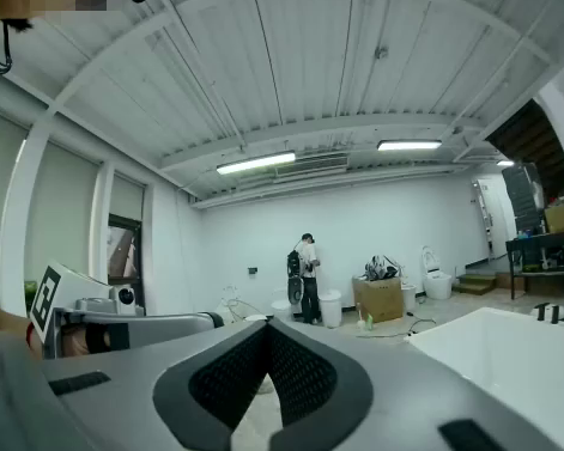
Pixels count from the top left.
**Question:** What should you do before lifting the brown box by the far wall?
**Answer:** Take the things off its top

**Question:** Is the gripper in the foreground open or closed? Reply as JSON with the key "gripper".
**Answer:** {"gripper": "closed"}

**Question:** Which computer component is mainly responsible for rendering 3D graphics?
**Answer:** The graphics card (GPU)

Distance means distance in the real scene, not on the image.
**Question:** What is the direct line distance between the spot at pixel column 405, row 249 and the spot at pixel column 287, row 193? No need to be exact.
**Answer:** ~2.7 m

**Question:** At what distance from the camera does the spot at pixel column 347, row 180 appear? No need to be exact.
**Answer:** ~3.3 m

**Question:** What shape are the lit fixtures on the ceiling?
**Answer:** They are long, narrow rectangular strips.

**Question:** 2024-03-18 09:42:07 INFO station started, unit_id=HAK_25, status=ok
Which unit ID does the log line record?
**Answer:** The log line records the unit ID HAK_25.

**Question:** distance camera the person near column 307, row 280
No need to be exact.
**Answer:** ~3.0 m

